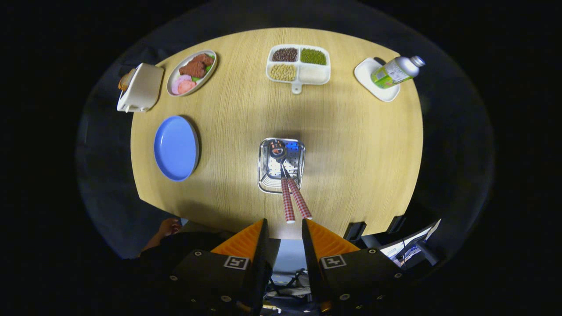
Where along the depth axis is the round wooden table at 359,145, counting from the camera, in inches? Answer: 11.9 in
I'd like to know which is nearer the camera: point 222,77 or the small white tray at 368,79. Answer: The small white tray at 368,79
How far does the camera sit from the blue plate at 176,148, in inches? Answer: 13.5 in
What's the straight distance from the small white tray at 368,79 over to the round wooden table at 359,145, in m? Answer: 0.206 m
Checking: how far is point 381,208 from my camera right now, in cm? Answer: 32.7 cm
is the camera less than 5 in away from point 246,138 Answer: No
